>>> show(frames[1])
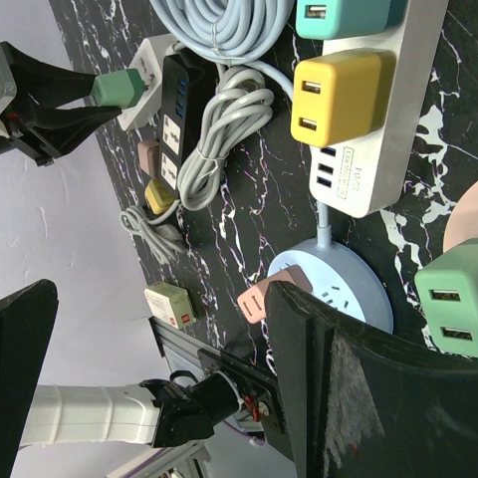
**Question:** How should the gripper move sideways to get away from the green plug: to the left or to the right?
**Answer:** right

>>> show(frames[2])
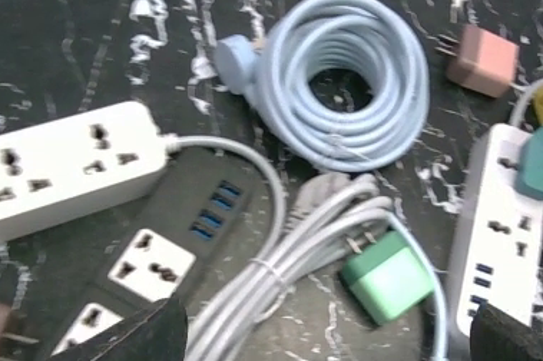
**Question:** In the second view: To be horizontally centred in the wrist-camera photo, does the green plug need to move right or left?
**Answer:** left

